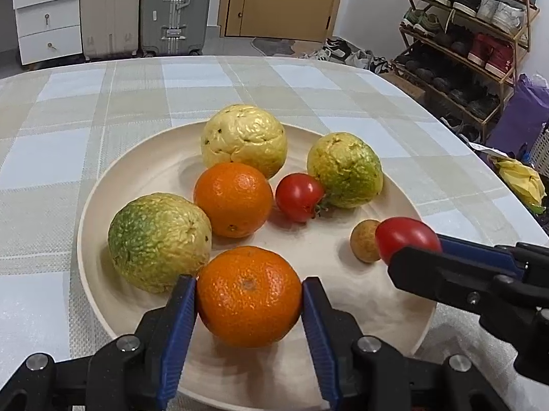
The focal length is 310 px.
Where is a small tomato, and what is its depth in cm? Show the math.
Location: (299, 197)
Endpoints: (287, 220), (307, 173)
Size in the image = √((307 - 287)² + (220 - 173)²) = 51 px
Real size ≈ 3.0 cm
Depth = focal length × real size / size in the image = 310 × 3.0 / 51 = 18.2 cm
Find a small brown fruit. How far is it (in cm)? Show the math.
Location: (365, 241)
Endpoints: (365, 219), (365, 263)
Size in the image = 263 - 219 = 44 px
Real size ≈ 2.5 cm
Depth = focal length × real size / size in the image = 310 × 2.5 / 44 = 17.6 cm
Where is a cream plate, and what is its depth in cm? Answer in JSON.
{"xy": [89, 235], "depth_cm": 13.8}
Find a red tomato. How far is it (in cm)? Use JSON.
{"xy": [407, 235], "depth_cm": 11.9}
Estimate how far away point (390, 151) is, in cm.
28.6
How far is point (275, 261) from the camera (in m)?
0.117
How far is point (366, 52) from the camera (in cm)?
179.7
